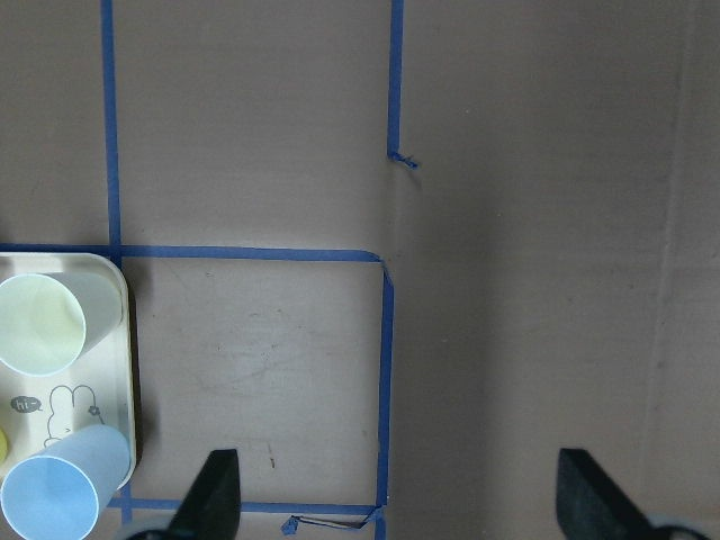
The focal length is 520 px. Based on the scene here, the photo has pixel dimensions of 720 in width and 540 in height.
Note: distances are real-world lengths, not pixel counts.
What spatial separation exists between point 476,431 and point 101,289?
1.143 feet

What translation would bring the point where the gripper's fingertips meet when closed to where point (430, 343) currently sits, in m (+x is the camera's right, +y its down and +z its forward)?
(0.048, 0.006, 0.306)

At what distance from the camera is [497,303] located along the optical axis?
460mm

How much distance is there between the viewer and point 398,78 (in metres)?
0.436

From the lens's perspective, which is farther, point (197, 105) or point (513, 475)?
point (513, 475)

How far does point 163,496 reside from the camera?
49.2 centimetres

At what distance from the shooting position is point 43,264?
0.461m

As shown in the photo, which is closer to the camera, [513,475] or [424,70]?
[424,70]

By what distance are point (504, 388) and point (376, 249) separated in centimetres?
17.2

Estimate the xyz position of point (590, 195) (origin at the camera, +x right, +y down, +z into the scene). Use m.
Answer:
(0.195, -0.066, 0.447)

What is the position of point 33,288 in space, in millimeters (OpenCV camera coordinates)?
(-266, 13, 421)

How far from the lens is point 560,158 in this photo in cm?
44.3

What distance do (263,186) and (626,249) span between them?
0.318 metres

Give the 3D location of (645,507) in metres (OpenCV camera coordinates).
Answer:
(0.264, 0.220, 0.486)

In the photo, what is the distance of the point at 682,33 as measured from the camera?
42.8 centimetres

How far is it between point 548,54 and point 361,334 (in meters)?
0.284

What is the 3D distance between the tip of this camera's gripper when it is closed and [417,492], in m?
0.360

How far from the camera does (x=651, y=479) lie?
48.2cm

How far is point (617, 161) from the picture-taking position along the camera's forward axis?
0.443 meters

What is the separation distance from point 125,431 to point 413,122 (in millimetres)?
381

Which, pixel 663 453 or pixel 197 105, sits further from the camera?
pixel 663 453

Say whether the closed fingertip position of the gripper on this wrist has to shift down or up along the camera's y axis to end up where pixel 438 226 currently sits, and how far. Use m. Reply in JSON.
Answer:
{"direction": "up", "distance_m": 0.097}

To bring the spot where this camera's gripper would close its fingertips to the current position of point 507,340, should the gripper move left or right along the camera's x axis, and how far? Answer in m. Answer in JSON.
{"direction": "right", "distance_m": 0.117}

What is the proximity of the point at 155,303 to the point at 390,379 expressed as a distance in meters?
0.221

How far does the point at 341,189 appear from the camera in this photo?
0.449 m
